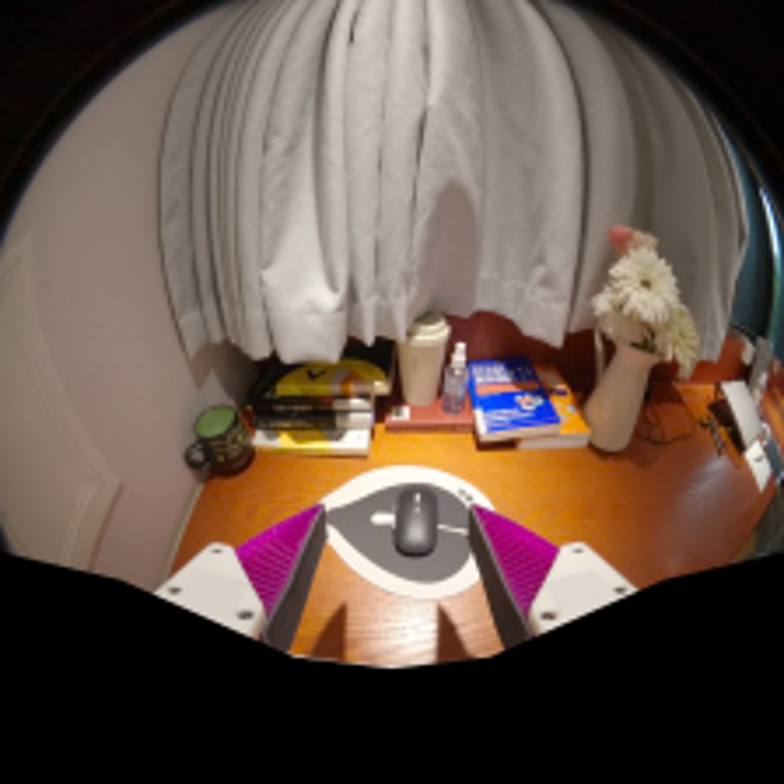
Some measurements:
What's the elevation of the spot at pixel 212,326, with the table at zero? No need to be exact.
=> 22 cm.
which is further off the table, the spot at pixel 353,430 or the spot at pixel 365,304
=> The spot at pixel 365,304.
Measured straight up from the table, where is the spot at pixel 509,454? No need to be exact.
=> 0 cm.
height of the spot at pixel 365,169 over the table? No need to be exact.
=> 43 cm.
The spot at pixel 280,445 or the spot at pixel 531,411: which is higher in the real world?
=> The spot at pixel 531,411.
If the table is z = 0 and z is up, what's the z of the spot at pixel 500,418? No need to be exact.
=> 5 cm.
